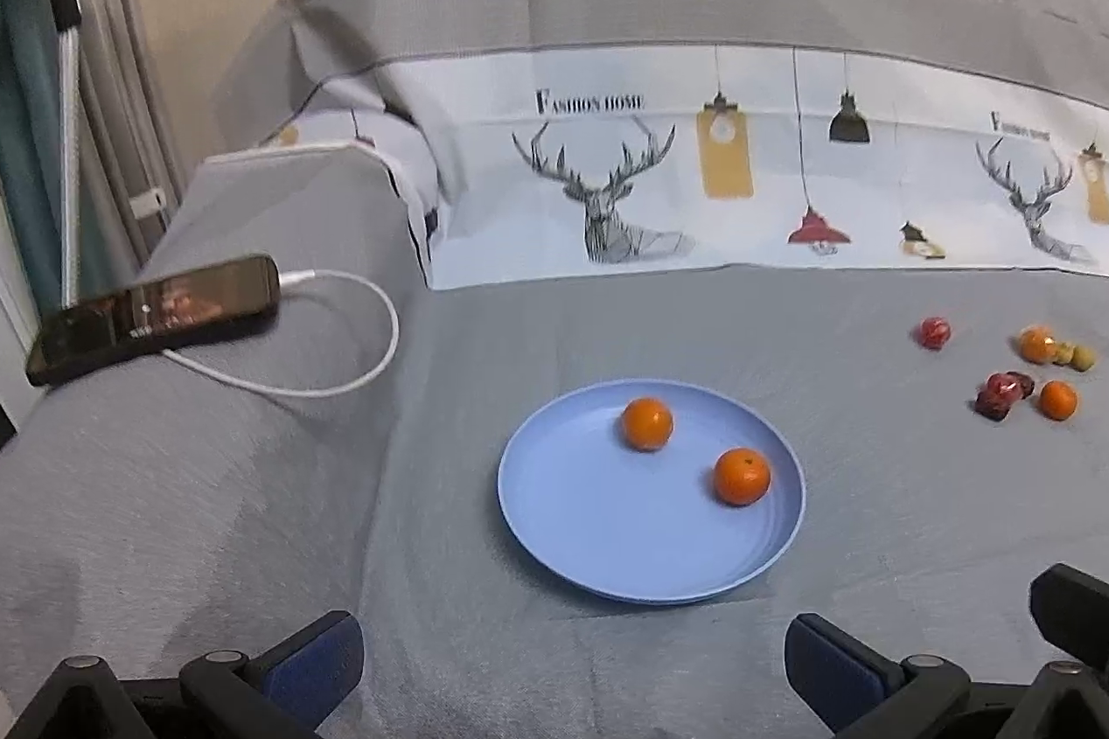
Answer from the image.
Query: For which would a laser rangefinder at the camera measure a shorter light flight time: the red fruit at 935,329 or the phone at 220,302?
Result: the phone
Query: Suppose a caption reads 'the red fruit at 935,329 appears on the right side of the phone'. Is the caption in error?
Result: no
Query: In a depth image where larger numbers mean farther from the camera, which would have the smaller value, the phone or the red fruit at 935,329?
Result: the phone
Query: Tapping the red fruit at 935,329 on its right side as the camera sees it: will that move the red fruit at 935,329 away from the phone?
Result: no
